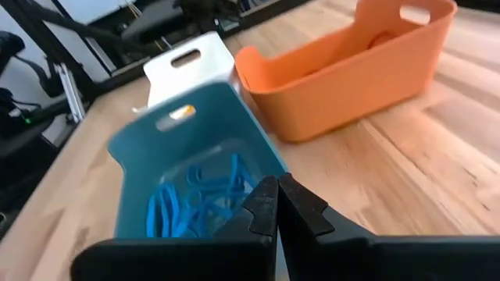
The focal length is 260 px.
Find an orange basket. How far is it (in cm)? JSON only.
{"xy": [365, 67], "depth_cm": 22.4}
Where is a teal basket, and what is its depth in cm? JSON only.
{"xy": [166, 143], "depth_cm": 29.9}
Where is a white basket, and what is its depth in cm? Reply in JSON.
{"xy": [211, 69], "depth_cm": 46.0}
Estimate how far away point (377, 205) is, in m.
0.20
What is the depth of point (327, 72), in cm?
21.8
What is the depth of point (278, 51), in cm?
49.4
